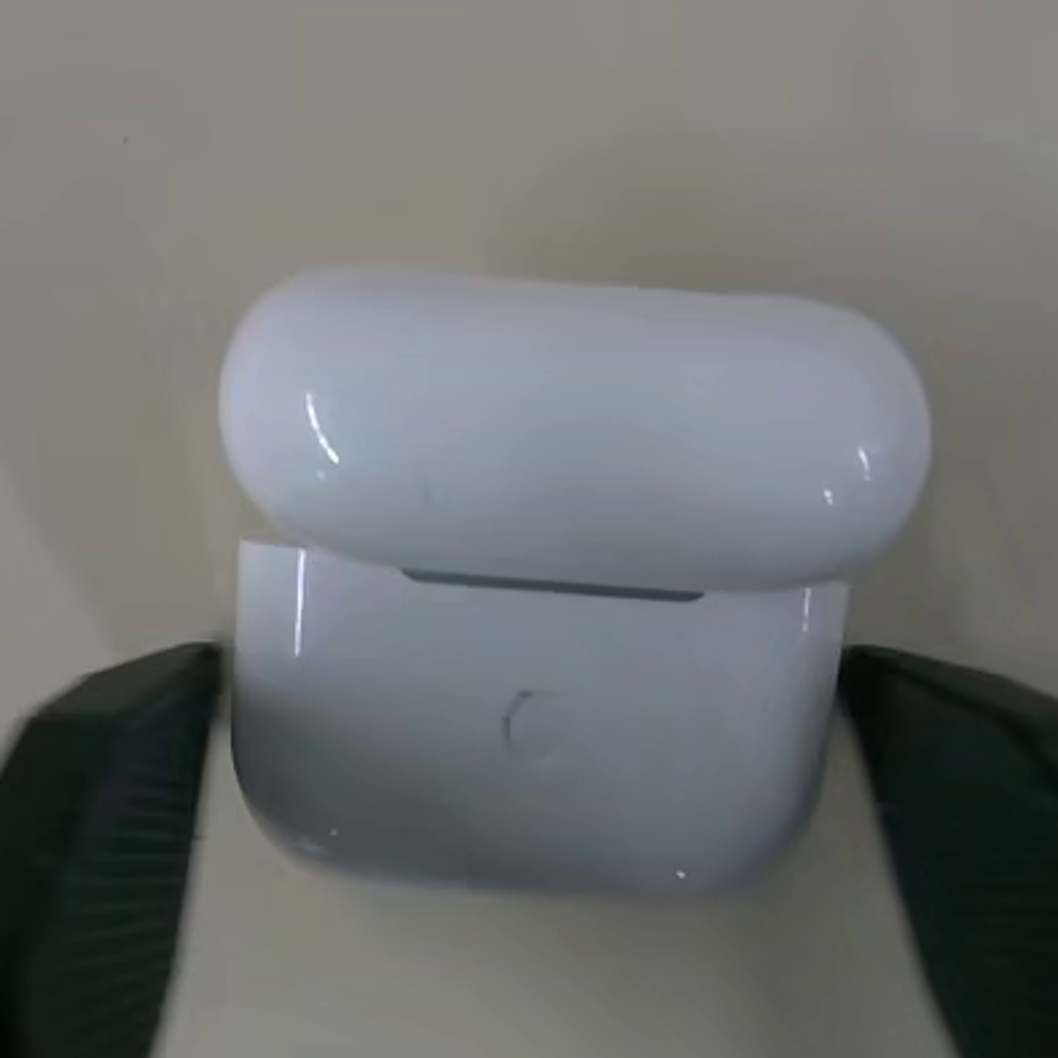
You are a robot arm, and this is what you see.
Operator: Determine whether the white case at (575, 428) is narrower than 12 centimetres.
Robot: yes
Operator: depth of the white case at (575, 428)
Give it in cm. No need to be exact. Number only.
Robot: 7
